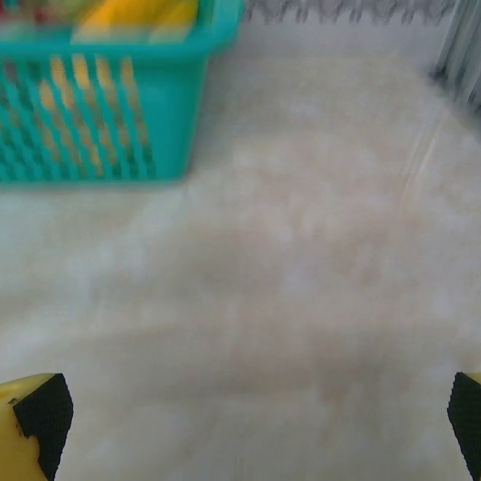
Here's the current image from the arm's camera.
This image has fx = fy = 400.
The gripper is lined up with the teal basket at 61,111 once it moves 0.10 metres to the left and 0.05 metres up.
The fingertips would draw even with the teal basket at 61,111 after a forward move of 0.14 metres.
